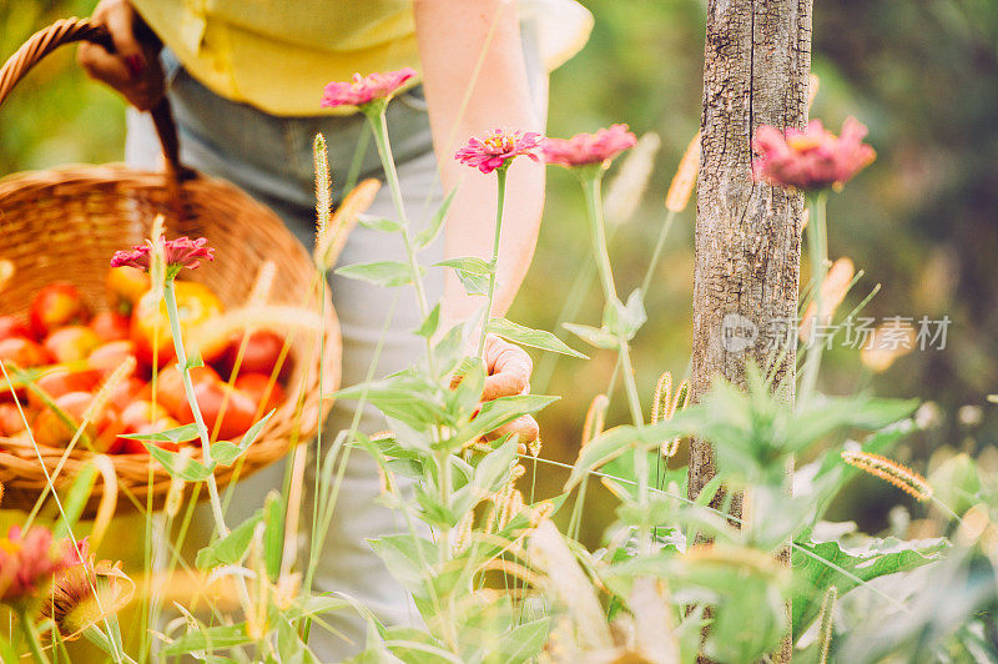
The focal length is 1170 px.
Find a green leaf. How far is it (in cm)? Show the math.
Position in the image: (853, 566)
Endpoints: (795, 590), (944, 539)
Apparent span = √((944 − 795)² + (590 − 539)²) = 157 px
Real span ≈ 10.0 cm
Depth = focal length × real span / apparent span = 1170 × 10.0 / 157 = 74.5 cm
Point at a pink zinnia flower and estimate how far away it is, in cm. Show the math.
Position in the image: (811, 155)
Endpoints: (752, 162), (873, 151)
Apparent span = √((873 − 752)² + (162 − 151)²) = 121 px
Real span ≈ 5.2 cm
Depth = focal length × real span / apparent span = 1170 × 5.2 / 121 = 50.3 cm
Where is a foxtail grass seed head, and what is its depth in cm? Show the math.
Position in the image: (322, 190)
Endpoints: (318, 253), (321, 134)
Apparent span = √((321 − 318)² + (253 − 134)²) = 119 px
Real span ≈ 6.6 cm
Depth = focal length × real span / apparent span = 1170 × 6.6 / 119 = 64.9 cm
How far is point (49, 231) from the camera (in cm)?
102.0
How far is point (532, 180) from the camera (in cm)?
80.2
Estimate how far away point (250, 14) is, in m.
0.89
